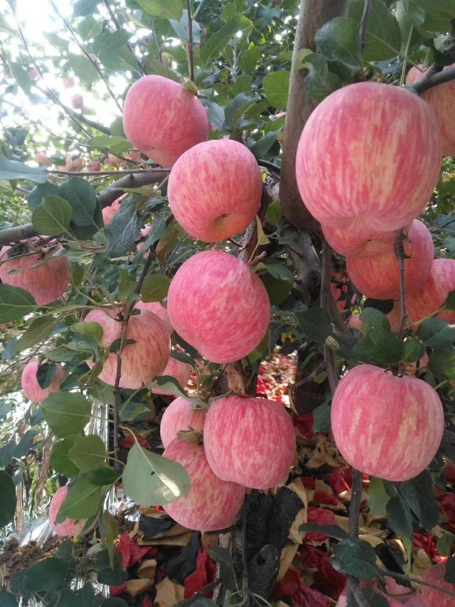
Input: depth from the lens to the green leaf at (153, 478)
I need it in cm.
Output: 35.9 centimeters
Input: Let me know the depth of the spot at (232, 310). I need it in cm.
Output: 38.8 centimeters
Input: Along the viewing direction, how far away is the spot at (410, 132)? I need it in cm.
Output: 28.6 centimeters
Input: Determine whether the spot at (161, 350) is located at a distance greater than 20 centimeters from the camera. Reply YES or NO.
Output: YES
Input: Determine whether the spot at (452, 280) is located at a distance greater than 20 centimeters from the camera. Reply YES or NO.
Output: YES
